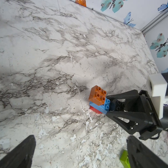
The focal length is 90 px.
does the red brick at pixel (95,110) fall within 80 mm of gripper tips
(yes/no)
no
